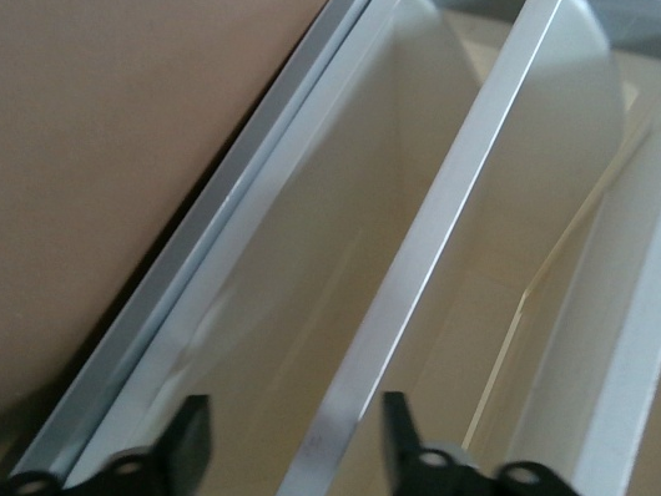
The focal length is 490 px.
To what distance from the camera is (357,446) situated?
0.23 meters

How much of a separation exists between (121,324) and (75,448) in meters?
0.04

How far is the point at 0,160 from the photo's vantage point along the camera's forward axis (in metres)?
0.11

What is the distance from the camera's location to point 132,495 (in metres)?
0.10

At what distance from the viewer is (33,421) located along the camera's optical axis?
6.16 inches

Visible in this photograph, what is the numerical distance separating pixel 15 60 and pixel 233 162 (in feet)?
0.27

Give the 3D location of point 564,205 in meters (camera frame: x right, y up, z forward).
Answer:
(0.147, 0.027, 0.303)

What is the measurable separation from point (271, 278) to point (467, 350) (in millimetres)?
296

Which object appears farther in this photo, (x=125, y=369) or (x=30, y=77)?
(x=125, y=369)

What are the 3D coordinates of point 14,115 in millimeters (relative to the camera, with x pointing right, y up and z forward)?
(-74, 31, 110)

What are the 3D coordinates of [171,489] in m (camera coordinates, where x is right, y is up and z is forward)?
(-0.040, -0.060, 0.122)

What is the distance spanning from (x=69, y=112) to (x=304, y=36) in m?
0.11

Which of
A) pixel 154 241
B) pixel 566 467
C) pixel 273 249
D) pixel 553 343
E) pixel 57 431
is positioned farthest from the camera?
pixel 553 343

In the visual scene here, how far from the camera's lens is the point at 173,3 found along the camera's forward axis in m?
0.14

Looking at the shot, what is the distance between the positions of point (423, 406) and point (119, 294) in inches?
13.27

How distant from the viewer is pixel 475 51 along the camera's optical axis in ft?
0.76

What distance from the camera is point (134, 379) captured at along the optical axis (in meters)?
0.16

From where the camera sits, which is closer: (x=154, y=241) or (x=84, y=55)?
(x=84, y=55)

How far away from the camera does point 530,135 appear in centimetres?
25.7

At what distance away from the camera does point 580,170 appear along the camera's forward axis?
26.6 centimetres

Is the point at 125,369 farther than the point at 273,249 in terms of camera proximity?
No

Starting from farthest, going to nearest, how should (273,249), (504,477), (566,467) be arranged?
(273,249) → (566,467) → (504,477)

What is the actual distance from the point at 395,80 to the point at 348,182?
5.9 cm
